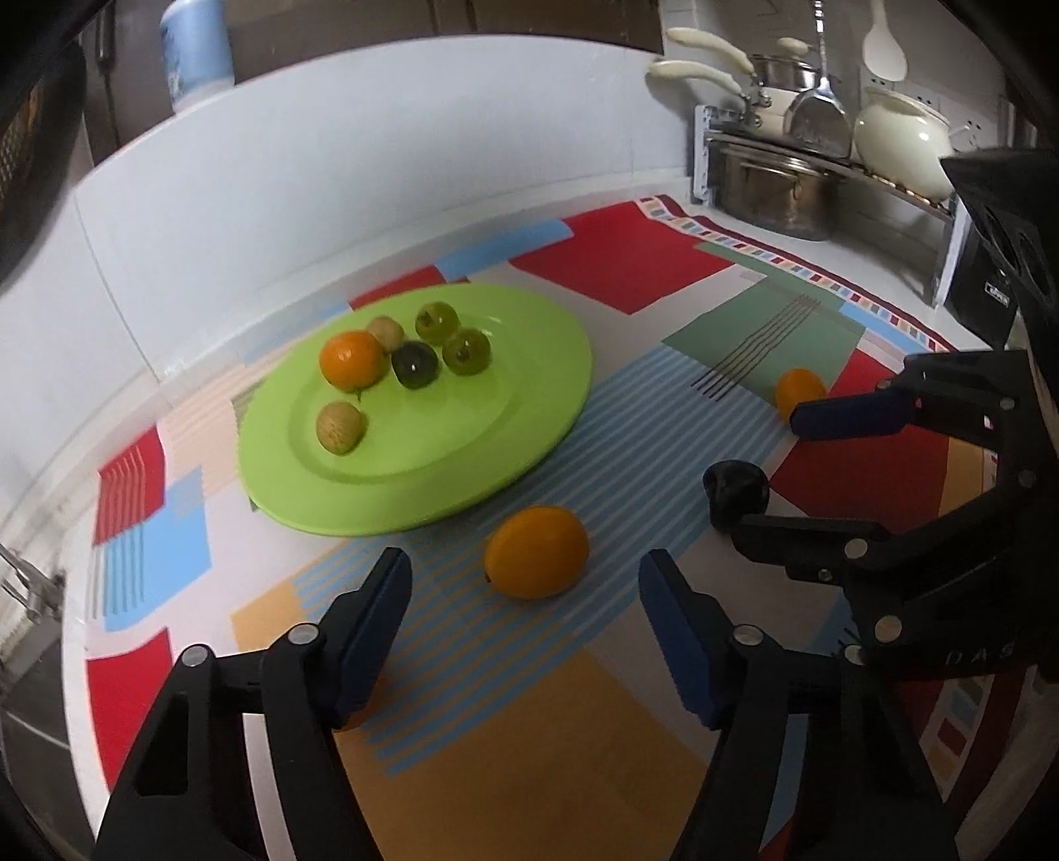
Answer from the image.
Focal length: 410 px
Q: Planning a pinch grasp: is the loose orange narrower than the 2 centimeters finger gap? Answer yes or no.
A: No
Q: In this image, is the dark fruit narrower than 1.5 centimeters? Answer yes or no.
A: No
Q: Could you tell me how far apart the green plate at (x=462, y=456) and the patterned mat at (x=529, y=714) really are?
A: 11.4 centimeters
